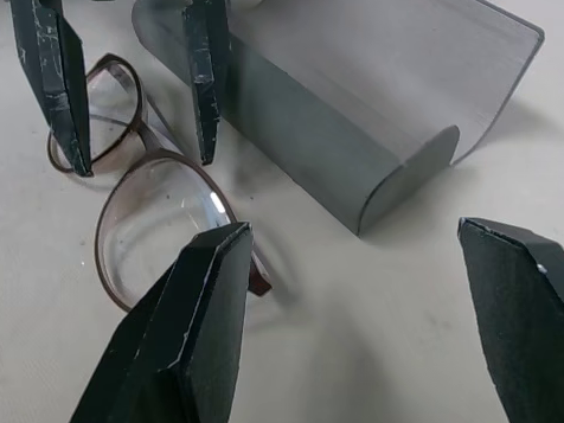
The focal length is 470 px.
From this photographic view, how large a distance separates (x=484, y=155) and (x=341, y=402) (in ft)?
0.39

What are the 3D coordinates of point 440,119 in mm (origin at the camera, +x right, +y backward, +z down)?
(67, -194, -39)

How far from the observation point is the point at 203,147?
0.553 feet

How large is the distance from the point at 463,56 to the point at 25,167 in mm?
178

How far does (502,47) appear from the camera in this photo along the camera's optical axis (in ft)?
0.56

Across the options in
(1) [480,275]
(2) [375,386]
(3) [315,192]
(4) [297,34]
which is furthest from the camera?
(4) [297,34]

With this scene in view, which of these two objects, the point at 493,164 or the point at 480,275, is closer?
the point at 480,275

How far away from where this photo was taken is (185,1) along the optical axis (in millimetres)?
193

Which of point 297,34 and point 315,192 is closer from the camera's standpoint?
point 315,192

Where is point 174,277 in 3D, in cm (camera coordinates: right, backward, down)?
(-1.7, -7.5, 1.0)

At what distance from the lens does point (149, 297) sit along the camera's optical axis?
72 millimetres

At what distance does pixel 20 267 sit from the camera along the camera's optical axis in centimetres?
15.7

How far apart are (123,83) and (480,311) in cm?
17.2

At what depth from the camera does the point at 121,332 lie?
0.223 ft

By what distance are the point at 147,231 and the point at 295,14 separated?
0.458 feet

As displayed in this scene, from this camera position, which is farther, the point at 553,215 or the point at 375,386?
the point at 553,215

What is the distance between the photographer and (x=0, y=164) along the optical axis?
0.596 ft

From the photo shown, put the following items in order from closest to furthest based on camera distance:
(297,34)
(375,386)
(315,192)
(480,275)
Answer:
(480,275)
(375,386)
(315,192)
(297,34)

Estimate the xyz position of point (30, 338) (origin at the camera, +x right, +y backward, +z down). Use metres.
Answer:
(-0.075, -0.144, 0.038)

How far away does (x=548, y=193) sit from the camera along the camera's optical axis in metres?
0.18

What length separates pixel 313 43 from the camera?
8.96 inches

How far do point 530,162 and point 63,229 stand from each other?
0.612ft

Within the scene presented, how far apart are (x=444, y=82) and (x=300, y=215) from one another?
0.277ft
